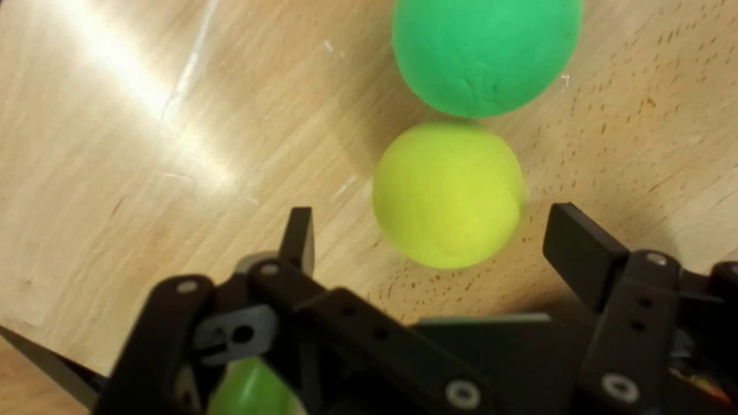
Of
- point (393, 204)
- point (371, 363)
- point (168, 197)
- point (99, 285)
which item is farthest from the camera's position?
point (99, 285)

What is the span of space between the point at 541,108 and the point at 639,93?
4.1 centimetres

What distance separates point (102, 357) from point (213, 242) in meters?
0.11

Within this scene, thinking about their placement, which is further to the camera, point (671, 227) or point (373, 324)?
point (671, 227)

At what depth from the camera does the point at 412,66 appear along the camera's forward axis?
13.5 cm

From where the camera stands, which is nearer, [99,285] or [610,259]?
[610,259]

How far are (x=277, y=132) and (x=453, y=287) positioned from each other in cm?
12.1

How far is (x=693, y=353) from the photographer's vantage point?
0.360ft

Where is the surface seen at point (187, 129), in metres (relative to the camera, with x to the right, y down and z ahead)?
(-0.082, -0.036, 0.188)

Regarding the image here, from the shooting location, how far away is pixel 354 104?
0.599 ft

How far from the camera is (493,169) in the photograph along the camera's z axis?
0.15 metres

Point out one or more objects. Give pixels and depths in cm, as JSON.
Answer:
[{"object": "yellow ball", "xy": [450, 193], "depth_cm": 14.3}]

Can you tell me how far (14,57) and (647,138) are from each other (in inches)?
10.82

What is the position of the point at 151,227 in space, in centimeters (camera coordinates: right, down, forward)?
(-10.9, 0.8, 21.1)

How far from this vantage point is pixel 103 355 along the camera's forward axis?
0.25 meters

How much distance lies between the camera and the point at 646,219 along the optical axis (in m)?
0.21

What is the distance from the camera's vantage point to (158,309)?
0.10 meters

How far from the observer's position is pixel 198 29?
0.17 metres
